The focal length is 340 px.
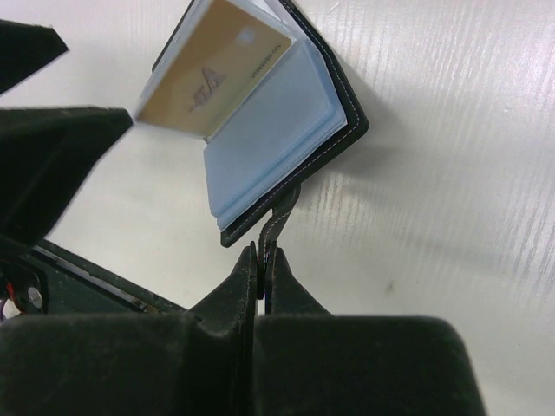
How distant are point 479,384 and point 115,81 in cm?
32.7

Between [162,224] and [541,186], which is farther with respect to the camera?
[162,224]

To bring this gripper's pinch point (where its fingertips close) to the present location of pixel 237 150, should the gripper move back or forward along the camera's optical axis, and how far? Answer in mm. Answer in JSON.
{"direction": "forward", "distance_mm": 41}

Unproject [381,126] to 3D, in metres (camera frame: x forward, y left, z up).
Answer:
(0.182, -0.055, 0.045)

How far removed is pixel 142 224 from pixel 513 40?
28.3 centimetres

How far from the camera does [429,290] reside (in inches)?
7.56

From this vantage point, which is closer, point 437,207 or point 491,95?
point 491,95

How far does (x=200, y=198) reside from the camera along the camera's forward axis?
0.257 m

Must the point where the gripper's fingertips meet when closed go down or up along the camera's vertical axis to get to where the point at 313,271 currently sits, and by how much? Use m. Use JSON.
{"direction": "down", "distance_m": 0.021}

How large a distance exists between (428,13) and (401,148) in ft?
0.211

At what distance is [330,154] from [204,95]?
82 millimetres

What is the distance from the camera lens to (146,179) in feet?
0.921

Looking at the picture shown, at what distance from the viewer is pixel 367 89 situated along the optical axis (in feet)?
0.594

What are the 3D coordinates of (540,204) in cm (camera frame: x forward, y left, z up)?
(15.7, -12.2, 0.2)

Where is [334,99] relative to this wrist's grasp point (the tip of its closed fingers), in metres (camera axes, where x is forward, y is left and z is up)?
(0.002, -0.030, 0.069)

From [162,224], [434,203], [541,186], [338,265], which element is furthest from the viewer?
[162,224]

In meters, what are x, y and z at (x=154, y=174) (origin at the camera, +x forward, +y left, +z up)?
(0.274, 0.101, 0.029)

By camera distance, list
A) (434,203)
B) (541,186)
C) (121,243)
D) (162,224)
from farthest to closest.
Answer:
(121,243) > (162,224) > (434,203) > (541,186)

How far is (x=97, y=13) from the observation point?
260mm

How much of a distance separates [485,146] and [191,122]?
15.8cm

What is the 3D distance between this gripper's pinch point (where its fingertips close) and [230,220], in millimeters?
42

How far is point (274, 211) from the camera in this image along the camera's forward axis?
0.573 feet

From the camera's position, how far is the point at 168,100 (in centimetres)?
18.1

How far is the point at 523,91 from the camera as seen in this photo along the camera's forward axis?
150 mm

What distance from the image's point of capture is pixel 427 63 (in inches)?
6.48

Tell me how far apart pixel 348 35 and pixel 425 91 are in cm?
5.0

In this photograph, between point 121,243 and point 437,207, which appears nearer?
point 437,207
